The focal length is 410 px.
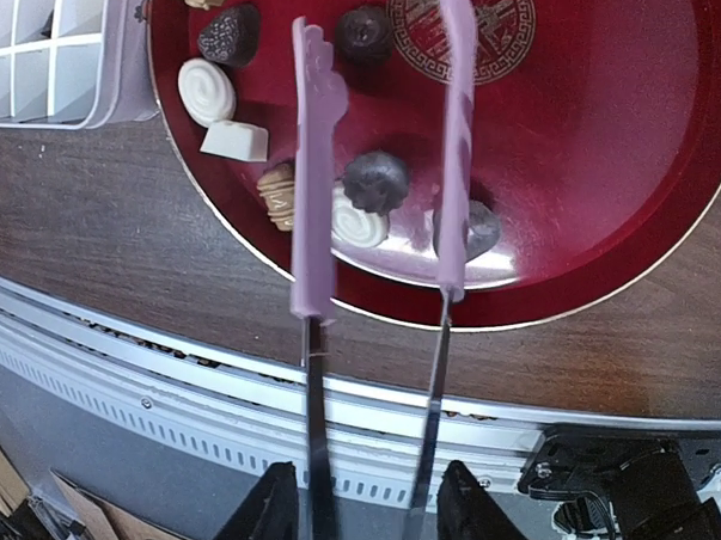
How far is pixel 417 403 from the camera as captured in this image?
251 mm

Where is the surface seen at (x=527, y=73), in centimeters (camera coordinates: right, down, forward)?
(7.8, -9.1, 16.3)

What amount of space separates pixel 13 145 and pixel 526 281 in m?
0.378

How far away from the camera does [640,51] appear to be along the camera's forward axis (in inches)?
5.75

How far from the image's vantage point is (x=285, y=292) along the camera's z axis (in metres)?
0.234

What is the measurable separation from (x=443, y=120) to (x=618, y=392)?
0.208m

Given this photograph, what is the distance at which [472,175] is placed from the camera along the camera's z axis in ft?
0.615

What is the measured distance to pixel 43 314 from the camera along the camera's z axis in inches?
11.43

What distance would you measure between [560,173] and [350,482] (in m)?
0.263

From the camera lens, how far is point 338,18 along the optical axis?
0.524 feet

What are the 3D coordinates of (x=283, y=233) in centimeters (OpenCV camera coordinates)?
(-4.0, -1.9, 20.9)

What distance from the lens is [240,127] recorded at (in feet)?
0.573

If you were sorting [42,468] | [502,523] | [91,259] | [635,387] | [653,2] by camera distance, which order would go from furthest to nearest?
[42,468]
[91,259]
[635,387]
[653,2]
[502,523]

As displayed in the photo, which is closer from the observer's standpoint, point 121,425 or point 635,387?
point 635,387

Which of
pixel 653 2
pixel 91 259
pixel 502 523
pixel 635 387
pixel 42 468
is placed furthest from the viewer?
pixel 42 468

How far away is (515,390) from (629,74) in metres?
0.193

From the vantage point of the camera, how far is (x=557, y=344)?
21.9 cm

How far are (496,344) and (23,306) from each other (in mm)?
408

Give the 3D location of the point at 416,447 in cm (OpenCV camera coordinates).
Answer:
(4.0, 12.6, 26.8)

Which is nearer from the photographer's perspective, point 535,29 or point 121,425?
point 535,29

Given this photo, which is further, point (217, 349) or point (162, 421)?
point (162, 421)

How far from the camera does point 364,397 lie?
0.842 ft

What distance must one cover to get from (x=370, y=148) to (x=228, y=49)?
8.4 centimetres
